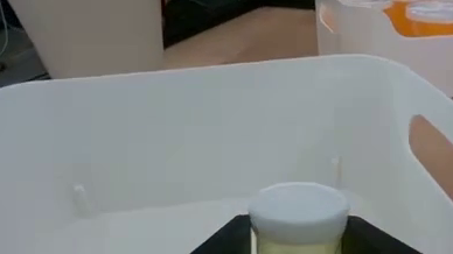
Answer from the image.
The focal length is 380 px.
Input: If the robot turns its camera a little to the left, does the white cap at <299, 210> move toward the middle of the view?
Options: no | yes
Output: no
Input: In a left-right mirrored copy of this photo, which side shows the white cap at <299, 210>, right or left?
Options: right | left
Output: left
